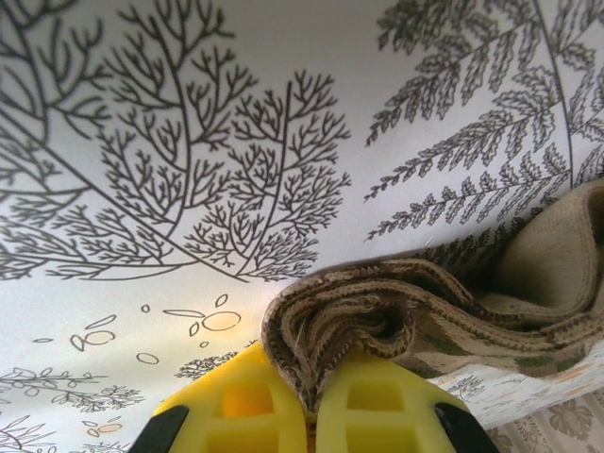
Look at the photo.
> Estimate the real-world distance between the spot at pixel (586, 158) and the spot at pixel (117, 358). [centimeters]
Close to 11.3 centimeters.
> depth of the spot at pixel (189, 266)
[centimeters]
About 6.8 centimeters.
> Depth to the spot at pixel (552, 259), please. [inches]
Its depth is about 3.4 inches.
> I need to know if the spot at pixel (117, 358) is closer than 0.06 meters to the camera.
No.
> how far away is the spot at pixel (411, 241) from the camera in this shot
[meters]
0.082 meters or so.
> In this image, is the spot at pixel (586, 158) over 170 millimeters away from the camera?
No.
